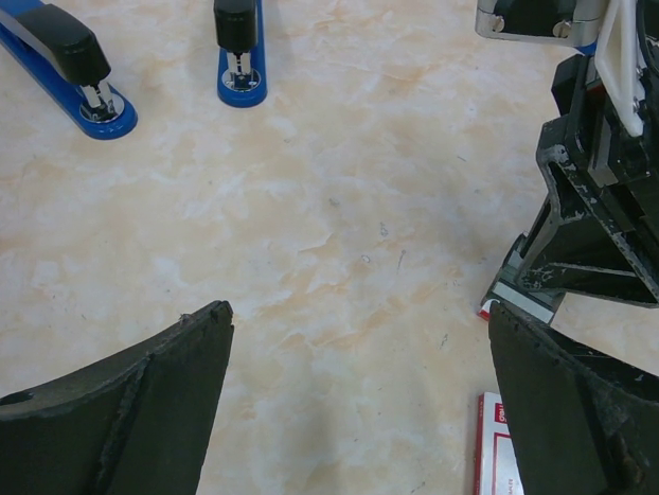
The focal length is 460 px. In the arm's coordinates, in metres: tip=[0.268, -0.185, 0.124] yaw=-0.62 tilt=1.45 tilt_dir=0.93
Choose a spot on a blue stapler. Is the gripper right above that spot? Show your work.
Blue stapler: pixel (47, 39)
Going straight down, the gripper lands at: (334, 404)
Gap right in the picture ≈ -0.182 m
Gap up in the picture ≈ 0.187 m
Picture right, in the arm's axes = (cos(yaw), sin(yaw)) = (cos(-0.62), sin(-0.62)) = (0.814, -0.581)
Picture up, in the arm's axes = (-sin(yaw), cos(yaw)) = (0.581, 0.814)
Move = gap right · picture right + gap up · picture up = -0.182 · (0.814, -0.581) + 0.187 · (0.581, 0.814) = (-0.040, 0.258) m
New position = tip + move = (0.268, -0.185) + (-0.040, 0.258) = (0.228, 0.073) m
Length of the move = √((-0.040)² + 0.258²) = 0.261 m
Lined up (within 0.02 m)? 0.261 ≥ 0.02, so no
